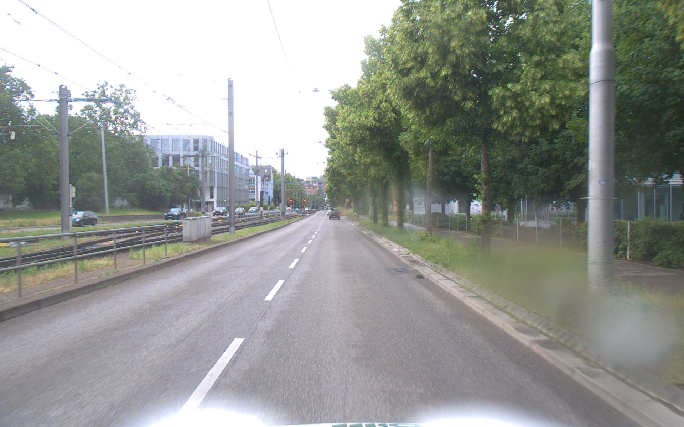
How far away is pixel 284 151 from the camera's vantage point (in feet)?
208

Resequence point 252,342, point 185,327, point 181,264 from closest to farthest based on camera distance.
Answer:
point 252,342 → point 185,327 → point 181,264

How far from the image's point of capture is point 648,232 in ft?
52.6

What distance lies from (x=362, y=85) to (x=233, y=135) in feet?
23.9

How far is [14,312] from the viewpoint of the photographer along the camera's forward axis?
8077 millimetres

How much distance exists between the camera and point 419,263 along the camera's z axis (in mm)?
15995

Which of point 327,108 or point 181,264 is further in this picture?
point 327,108

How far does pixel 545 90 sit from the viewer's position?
12.3m

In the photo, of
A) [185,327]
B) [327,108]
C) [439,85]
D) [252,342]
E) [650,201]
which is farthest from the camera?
[650,201]

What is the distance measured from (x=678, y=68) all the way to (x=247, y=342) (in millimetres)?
10574

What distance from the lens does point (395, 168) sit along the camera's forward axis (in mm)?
32862

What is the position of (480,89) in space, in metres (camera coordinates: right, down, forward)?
(3.24, -2.80, 14.03)

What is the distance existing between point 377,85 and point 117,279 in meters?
21.3

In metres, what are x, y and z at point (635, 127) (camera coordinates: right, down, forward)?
(7.27, -1.98, 14.56)

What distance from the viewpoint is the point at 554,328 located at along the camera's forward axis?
682cm

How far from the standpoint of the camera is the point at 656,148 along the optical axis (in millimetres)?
13781

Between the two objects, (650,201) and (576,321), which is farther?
(650,201)

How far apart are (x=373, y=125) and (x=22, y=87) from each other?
50.2 meters

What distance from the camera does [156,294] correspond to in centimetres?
1040

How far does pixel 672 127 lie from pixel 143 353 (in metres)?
12.4

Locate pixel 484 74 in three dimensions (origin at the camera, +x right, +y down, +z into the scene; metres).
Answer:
(3.26, -3.07, 13.69)

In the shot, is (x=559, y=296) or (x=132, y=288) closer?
(x=559, y=296)

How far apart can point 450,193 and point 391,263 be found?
88.0ft
